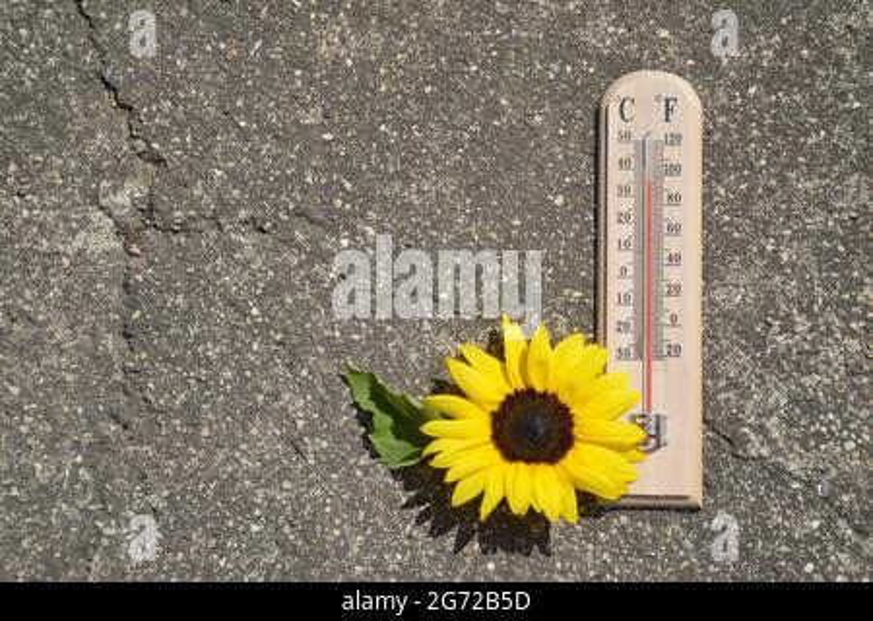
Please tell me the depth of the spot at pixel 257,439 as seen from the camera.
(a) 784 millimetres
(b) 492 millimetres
(a) 784 millimetres

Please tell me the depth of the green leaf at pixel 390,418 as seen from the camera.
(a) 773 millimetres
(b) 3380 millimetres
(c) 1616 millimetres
(a) 773 millimetres

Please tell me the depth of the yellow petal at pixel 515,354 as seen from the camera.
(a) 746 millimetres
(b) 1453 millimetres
(a) 746 millimetres

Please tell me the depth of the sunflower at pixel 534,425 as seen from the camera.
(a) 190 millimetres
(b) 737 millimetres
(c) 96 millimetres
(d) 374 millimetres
(b) 737 millimetres

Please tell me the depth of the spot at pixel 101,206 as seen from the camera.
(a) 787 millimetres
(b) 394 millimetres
(a) 787 millimetres

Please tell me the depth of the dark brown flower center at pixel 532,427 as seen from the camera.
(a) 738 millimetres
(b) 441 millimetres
(a) 738 millimetres

